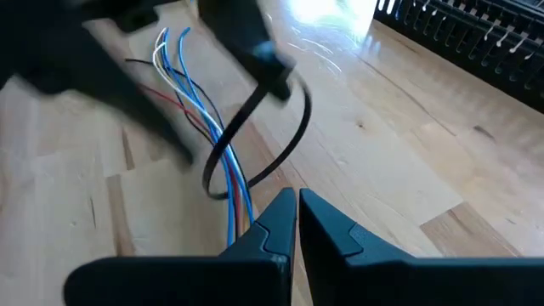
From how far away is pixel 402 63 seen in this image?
0.291 metres

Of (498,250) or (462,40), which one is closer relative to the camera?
(498,250)

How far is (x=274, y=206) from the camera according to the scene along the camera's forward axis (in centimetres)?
8.3

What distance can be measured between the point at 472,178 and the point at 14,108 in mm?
372

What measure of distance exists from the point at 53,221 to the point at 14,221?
0.024 meters

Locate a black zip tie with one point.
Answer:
(293, 127)

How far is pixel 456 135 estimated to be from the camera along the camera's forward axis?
0.226 m

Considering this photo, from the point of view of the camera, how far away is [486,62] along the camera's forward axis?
26.6cm

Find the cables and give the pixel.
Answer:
(223, 153)

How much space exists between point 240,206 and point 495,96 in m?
0.262

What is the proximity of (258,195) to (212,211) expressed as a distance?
32 mm

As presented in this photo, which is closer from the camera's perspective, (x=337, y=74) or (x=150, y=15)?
(x=150, y=15)

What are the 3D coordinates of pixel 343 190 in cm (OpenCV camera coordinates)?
(4.9, 2.6, 19.0)

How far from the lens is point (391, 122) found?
233 millimetres

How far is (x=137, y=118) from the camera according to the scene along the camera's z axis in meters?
0.089

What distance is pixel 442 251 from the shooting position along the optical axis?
16.4 cm

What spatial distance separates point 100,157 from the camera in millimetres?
203

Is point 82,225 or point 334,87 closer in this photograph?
point 82,225

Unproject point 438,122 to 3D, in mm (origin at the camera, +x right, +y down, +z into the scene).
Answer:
(142, -26, 235)
